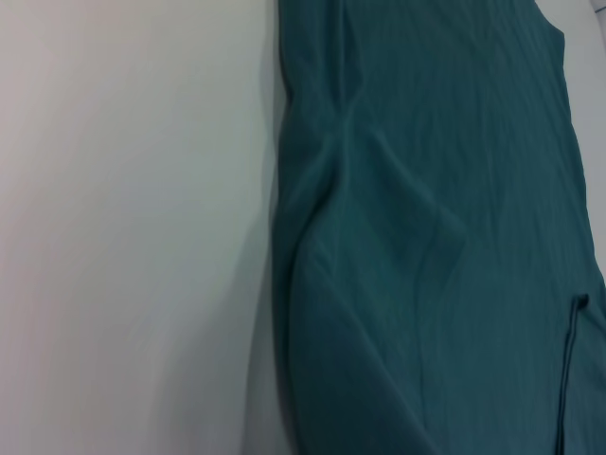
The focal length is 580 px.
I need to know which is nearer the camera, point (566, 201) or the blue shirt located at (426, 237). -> the blue shirt located at (426, 237)
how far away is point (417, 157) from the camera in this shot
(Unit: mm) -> 347 millimeters
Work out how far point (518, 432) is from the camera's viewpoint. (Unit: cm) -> 36.0 centimeters
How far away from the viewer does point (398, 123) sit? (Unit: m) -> 0.339 meters
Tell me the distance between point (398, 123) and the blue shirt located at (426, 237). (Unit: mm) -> 78 millimeters
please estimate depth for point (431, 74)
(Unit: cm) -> 39.8 centimeters
